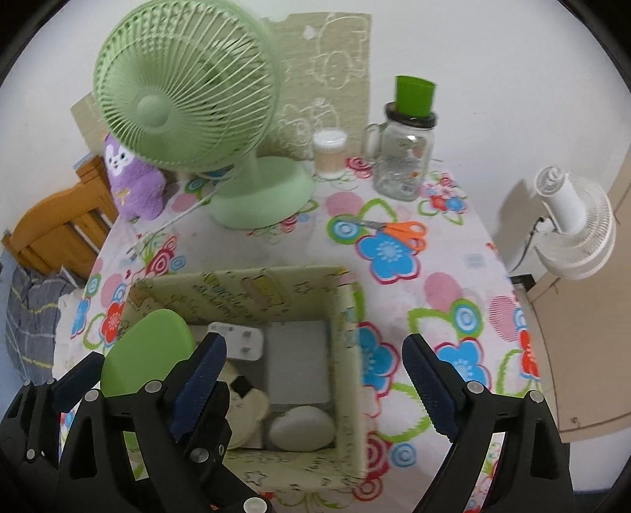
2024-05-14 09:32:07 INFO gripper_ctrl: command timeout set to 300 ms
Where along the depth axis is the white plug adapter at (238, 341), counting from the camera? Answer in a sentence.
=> The white plug adapter at (238, 341) lies at roughly 18.6 centimeters from the camera.
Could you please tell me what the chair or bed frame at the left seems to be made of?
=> It seems to be made of wood.
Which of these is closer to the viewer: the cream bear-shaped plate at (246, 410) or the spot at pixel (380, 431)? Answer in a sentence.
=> Comparing the cream bear-shaped plate at (246, 410) with the spot at pixel (380, 431), the nearer to the camera is the cream bear-shaped plate at (246, 410).
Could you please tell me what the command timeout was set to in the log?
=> 300 ms
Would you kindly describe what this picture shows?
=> A robot's black gripper reaches toward a table with a floral cover, which holds a green fan, an open patterned box of items, scissors, a jar and a purple plush toy.
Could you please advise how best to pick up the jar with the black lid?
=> Gently, by its handle or body
